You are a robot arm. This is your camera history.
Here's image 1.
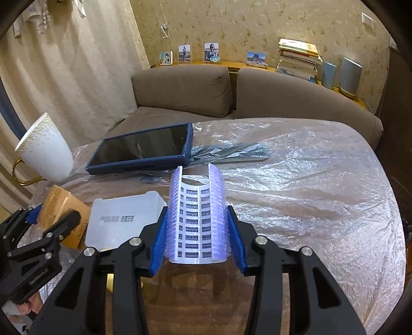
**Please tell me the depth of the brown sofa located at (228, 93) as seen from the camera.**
The camera is 90.9 cm from the brown sofa located at (228, 93).

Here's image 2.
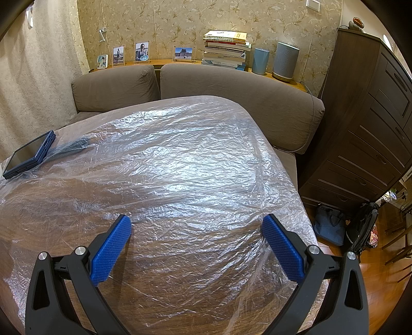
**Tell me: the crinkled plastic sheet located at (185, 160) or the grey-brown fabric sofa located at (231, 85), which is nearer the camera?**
The crinkled plastic sheet is nearer the lens.

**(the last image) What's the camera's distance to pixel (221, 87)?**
It's roughly 70.9 cm from the lens.

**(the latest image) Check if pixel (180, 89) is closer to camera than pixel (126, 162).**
no

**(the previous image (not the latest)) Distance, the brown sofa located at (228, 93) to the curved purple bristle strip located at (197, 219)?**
Roughly 98.6 cm.

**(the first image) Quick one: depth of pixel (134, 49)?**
Its depth is about 104.2 cm.

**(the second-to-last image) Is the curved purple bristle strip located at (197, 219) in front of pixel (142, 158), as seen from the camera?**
yes

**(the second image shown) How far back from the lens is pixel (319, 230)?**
Roughly 77.3 cm from the viewpoint.

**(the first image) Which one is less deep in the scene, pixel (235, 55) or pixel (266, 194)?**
That's pixel (266, 194).

